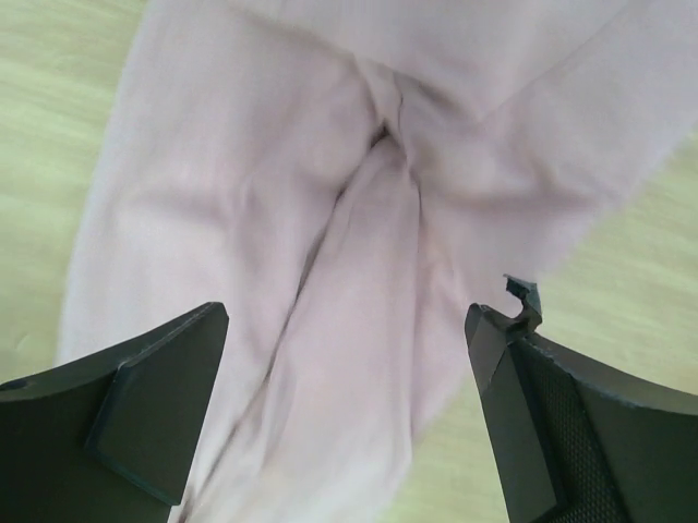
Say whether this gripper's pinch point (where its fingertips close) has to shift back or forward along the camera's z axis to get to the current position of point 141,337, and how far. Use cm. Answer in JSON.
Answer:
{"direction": "back", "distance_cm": 4.2}

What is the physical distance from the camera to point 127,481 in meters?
0.087

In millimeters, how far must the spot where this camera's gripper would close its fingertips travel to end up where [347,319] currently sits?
75

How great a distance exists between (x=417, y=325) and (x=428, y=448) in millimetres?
92

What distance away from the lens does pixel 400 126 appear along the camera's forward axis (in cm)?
18.8

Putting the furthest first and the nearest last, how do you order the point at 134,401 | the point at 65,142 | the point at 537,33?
the point at 65,142
the point at 537,33
the point at 134,401

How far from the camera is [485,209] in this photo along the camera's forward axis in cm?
19.6

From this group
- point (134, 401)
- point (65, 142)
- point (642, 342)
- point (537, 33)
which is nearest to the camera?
point (134, 401)

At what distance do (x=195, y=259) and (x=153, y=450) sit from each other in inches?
4.82

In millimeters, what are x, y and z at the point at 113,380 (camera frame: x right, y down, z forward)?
(-46, 23, 82)

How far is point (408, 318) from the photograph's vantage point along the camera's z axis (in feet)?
0.725

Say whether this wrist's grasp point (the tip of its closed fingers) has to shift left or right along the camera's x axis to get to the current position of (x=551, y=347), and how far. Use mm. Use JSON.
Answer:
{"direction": "right", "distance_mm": 52}

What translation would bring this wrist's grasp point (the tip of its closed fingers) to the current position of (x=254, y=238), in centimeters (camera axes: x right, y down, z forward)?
(-4.3, -2.9, 5.7)

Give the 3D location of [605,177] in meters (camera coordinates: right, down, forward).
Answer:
(0.115, -0.038, 0.191)

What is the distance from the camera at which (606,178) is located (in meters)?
0.192

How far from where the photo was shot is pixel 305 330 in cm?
22.6

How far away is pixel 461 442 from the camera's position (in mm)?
260

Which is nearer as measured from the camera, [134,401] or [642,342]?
[134,401]

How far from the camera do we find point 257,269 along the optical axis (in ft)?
0.689

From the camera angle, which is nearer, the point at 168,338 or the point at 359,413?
the point at 168,338

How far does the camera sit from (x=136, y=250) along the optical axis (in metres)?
0.218

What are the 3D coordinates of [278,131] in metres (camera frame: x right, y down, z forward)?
(-0.032, -0.058, 0.192)

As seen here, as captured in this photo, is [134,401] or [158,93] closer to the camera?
[134,401]

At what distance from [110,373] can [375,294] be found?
14.4cm

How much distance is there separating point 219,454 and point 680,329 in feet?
0.916

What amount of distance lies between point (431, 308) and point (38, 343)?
22.8cm
